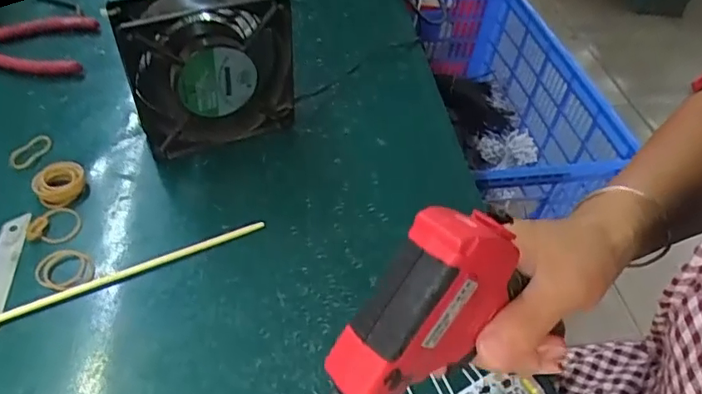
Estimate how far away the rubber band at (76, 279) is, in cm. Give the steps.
Edge pixels: (35, 279), (92, 259)
Physical size ≈ 4.0 cm
Apparent size = sqrt((92 - 35)^2 + (279 - 259)^2) = 60 px
Focal length ≈ 540 px
Depth = focal length * physical size / apparent size = 540 * 4.0 / 60 = 36.0 cm
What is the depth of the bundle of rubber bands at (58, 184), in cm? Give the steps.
Edge pixels: (31, 183), (86, 183)
Physical size ≈ 4.2 cm
Apparent size = 86 - 31 = 55 px
Depth = focal length * physical size / apparent size = 540 * 4.2 / 55 = 41.2 cm
